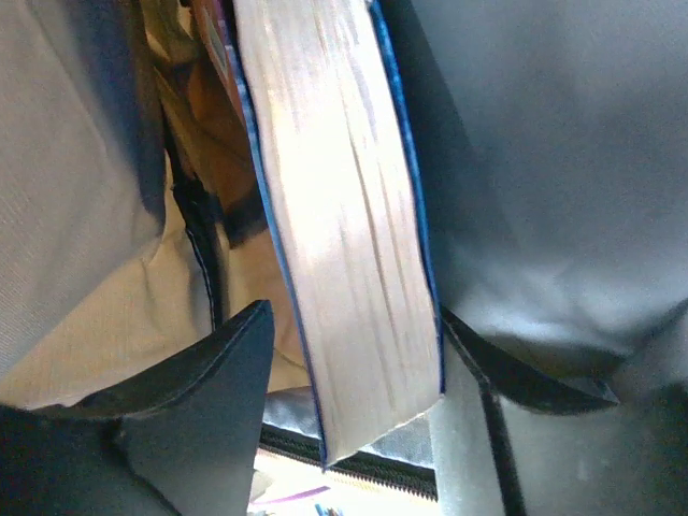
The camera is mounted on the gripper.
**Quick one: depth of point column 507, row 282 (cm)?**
That's 14 cm.

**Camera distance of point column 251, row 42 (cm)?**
I'd say 9 cm.

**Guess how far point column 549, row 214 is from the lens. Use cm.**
That's 11 cm.

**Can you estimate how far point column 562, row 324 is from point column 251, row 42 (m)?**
Around 0.11 m.

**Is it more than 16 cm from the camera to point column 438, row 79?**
No

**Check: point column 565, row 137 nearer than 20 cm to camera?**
Yes

